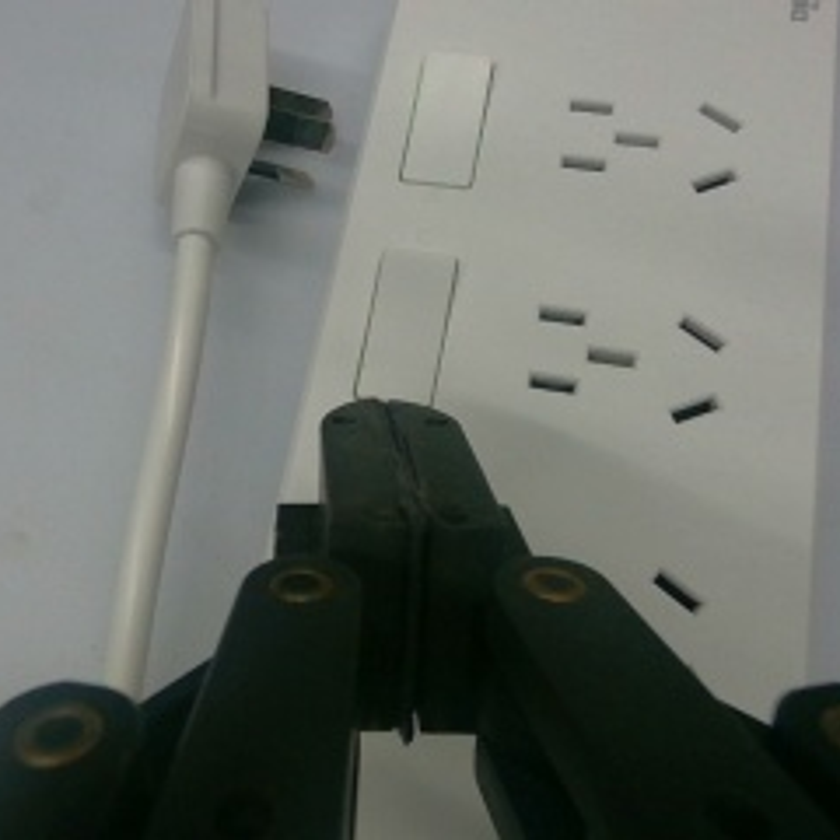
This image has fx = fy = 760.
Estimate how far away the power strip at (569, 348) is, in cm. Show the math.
True span ≈ 8.4 cm
Opposite edges: (319, 337), (816, 359)
Apparent span = √((816 - 319)² + (359 - 337)²) = 497 px
Distance from the camera = focal length × true span / apparent span = 760 × 8.4 / 497 = 12.8 cm
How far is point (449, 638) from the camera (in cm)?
7.7
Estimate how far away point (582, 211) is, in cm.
14.0
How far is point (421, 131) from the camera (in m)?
0.150
